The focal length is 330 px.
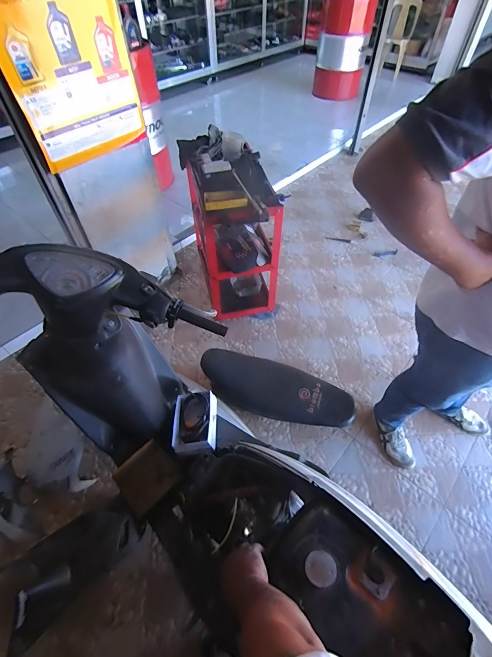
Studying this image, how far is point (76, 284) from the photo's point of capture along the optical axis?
0.713m

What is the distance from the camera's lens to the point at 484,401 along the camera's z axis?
1.669 metres

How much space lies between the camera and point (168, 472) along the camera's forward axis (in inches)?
45.61

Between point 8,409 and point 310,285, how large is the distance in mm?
1813

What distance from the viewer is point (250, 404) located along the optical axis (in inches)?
61.77

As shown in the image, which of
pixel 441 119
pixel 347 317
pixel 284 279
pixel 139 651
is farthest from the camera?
pixel 284 279

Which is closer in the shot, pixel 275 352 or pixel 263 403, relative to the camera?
pixel 263 403

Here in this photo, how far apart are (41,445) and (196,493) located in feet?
2.414

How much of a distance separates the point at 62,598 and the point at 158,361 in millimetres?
863

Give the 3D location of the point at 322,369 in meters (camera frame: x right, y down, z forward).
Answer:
(0.412, 0.217, 1.774)

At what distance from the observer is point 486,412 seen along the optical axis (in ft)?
5.363

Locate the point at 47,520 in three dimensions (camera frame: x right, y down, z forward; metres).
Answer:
(-0.769, 0.746, 1.284)

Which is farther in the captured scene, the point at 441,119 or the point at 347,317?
the point at 347,317

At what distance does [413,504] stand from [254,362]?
35.11 inches

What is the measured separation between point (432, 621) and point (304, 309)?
63.49 inches

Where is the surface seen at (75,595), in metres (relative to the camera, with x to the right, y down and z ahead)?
(-0.594, 0.927, 1.151)

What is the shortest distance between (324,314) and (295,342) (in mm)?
279

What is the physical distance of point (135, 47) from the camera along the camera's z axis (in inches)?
80.92

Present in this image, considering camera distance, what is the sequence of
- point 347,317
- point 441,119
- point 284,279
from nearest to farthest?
point 441,119 < point 347,317 < point 284,279

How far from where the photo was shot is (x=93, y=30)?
3.800ft

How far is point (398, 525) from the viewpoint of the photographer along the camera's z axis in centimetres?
133.5

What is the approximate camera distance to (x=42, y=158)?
49.57 inches

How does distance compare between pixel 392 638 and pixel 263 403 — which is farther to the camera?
pixel 263 403
